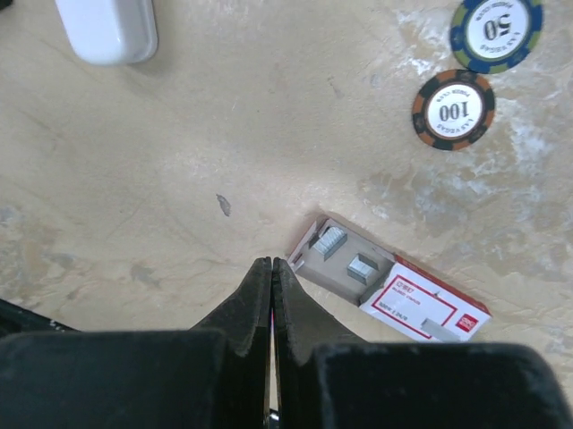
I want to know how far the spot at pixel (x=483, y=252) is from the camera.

22.8 centimetres.

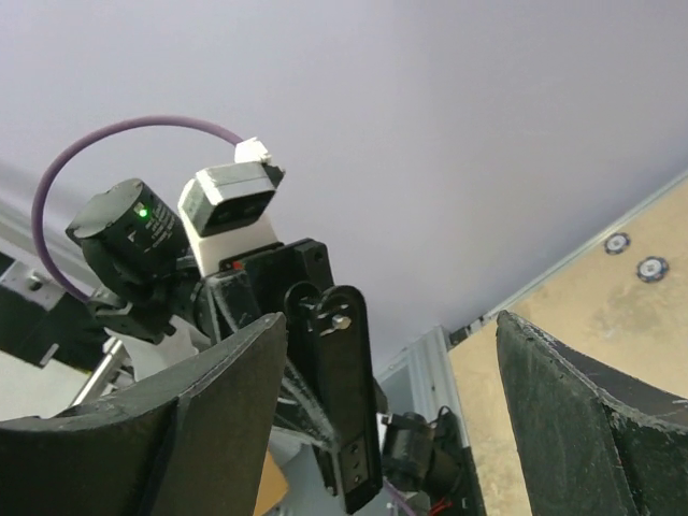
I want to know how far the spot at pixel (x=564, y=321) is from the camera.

66.8 centimetres.

